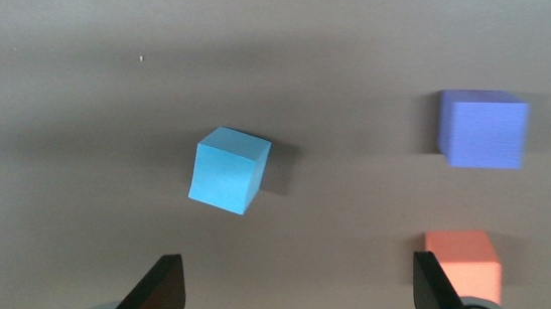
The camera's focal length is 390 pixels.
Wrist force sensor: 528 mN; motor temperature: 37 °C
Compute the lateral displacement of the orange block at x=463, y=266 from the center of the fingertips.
5.8 in right.
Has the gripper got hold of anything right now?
No, its fingers are apart with nothing held between them.
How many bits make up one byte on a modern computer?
Eight bits
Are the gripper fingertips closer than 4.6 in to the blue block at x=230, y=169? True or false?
False
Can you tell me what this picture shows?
A robot gripper's two dark fingers reach in at the bottom edge over a grey surface with a light blue, a purple-blue and an orange block on it.
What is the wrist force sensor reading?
528 mN
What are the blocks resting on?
A plain grey surface
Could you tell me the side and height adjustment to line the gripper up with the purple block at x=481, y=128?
5.9 in right and 1.2 in up should do it.
